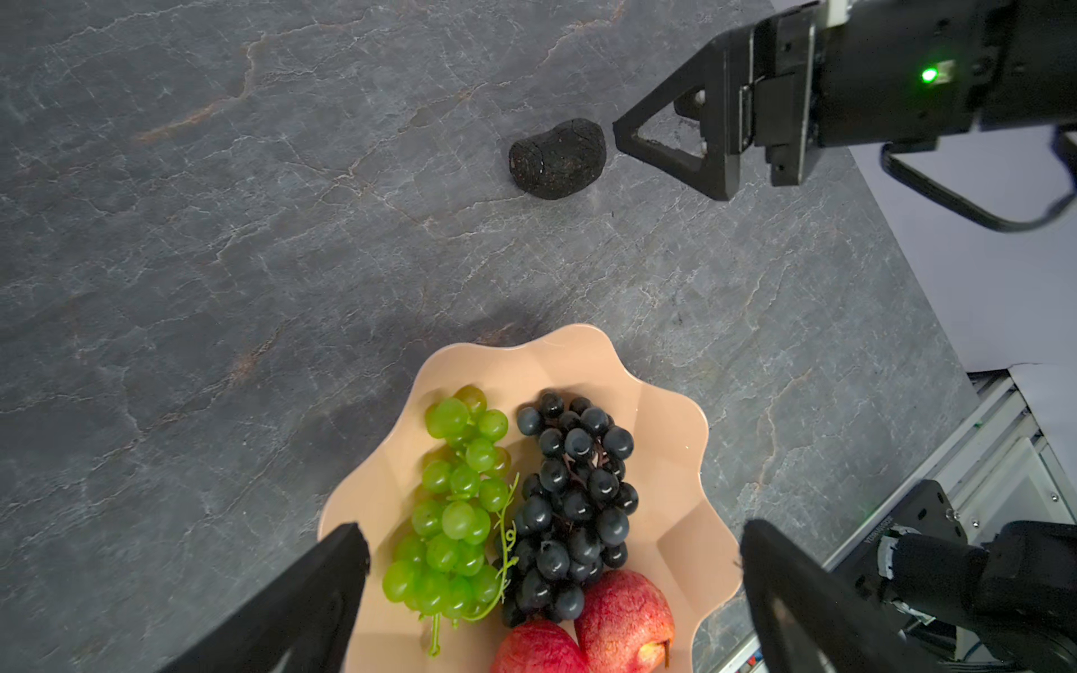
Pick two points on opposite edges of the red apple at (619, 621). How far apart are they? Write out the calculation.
Real span ≈ 5.8 cm
Endpoints: (575, 621), (673, 621)
Apparent span = 673 − 575 = 98 px
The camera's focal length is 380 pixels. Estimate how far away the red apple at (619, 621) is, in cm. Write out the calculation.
Depth = focal length × real span / apparent span = 380 × 5.8 / 98 = 22.5 cm
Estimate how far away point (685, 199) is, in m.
0.390
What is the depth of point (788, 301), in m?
0.401
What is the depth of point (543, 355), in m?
0.259
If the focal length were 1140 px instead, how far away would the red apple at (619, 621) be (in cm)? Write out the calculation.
Depth = focal length × real span / apparent span = 1140 × 5.8 / 98 = 67.5 cm
